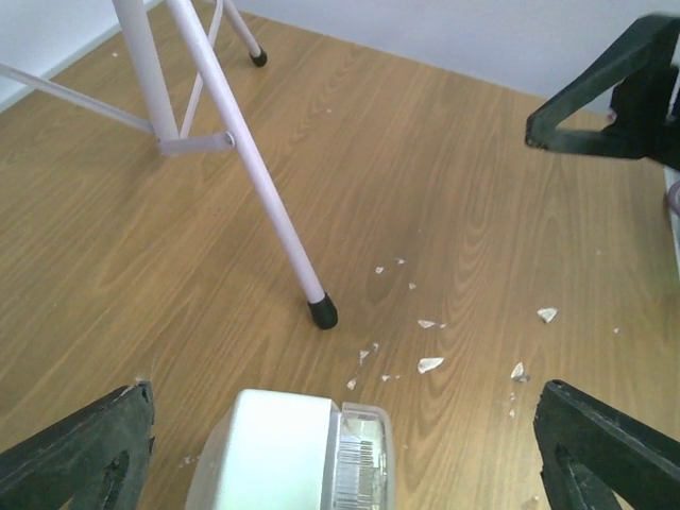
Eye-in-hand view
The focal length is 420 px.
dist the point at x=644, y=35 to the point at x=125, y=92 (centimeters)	48.3
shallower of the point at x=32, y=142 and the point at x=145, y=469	point at x=145, y=469
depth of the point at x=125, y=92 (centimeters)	47.0
